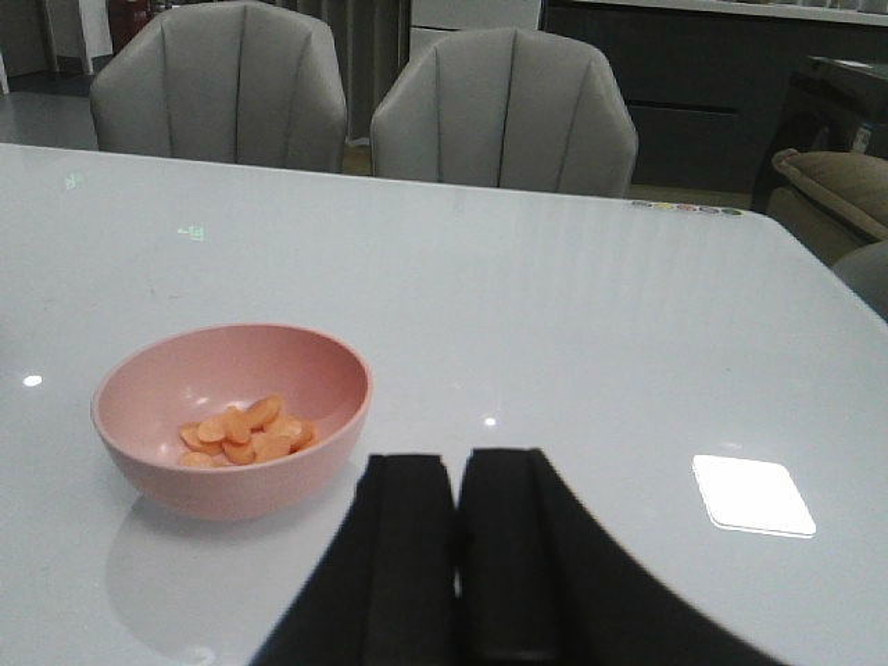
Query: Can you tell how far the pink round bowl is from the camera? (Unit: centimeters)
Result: Around 29.8 centimetres
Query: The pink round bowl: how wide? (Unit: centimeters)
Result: Around 13.0 centimetres
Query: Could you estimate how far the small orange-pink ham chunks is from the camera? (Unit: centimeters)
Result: Around 39.3 centimetres
